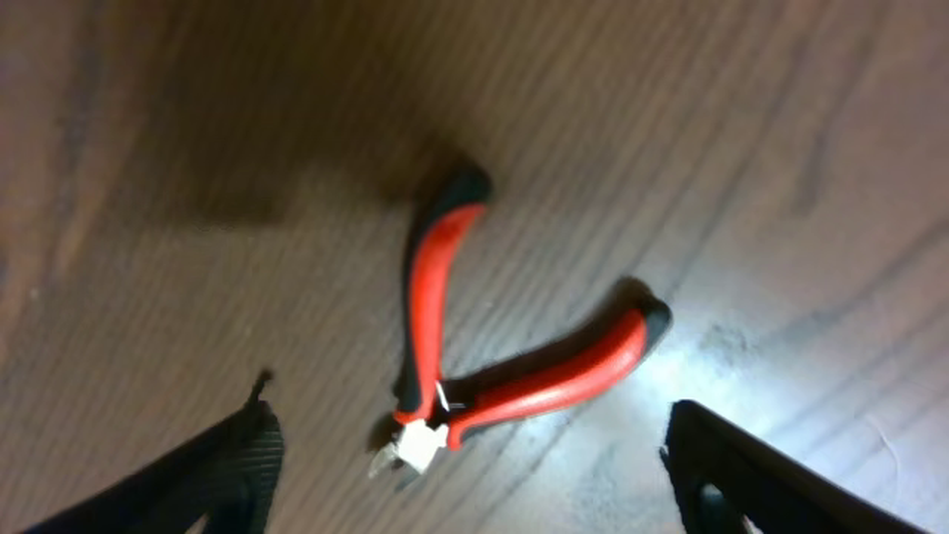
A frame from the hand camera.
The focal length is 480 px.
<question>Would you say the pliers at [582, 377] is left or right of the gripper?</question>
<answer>right</answer>
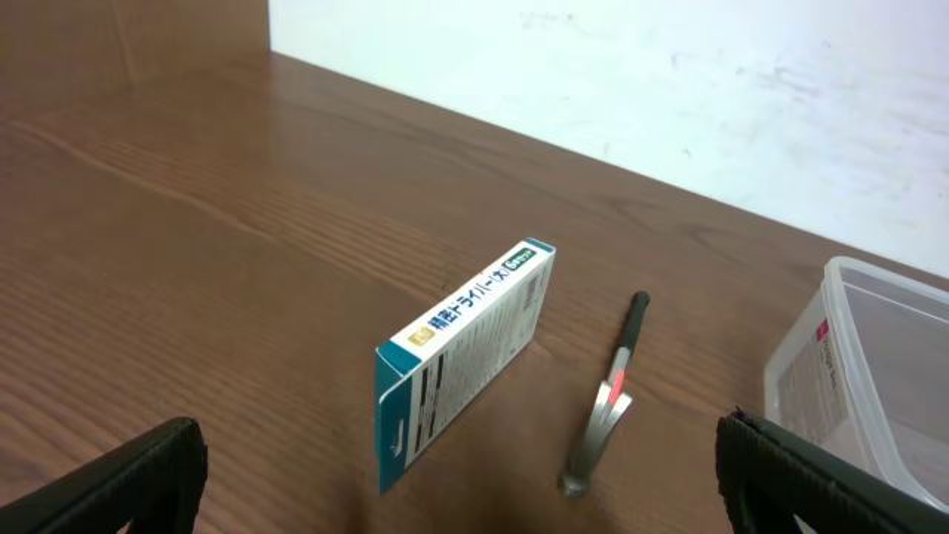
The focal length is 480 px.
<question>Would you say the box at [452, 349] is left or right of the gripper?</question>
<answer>left</answer>
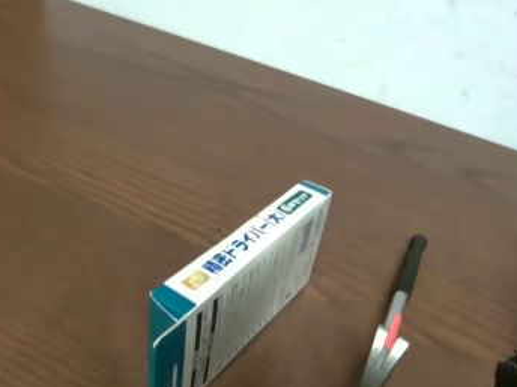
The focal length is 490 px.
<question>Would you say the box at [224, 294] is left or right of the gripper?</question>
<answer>left</answer>
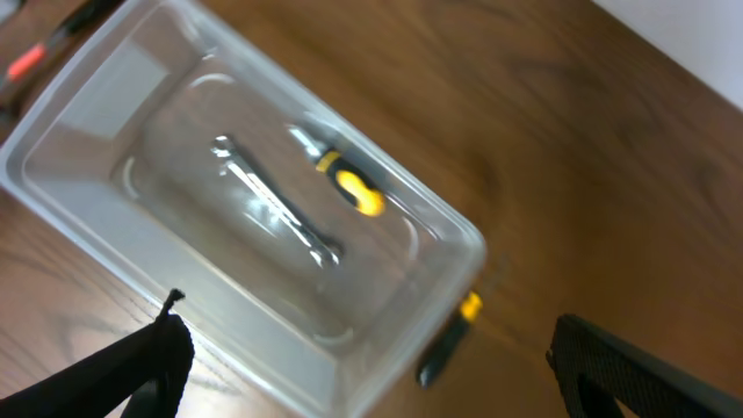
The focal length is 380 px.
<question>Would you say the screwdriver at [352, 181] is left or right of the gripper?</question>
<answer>left</answer>
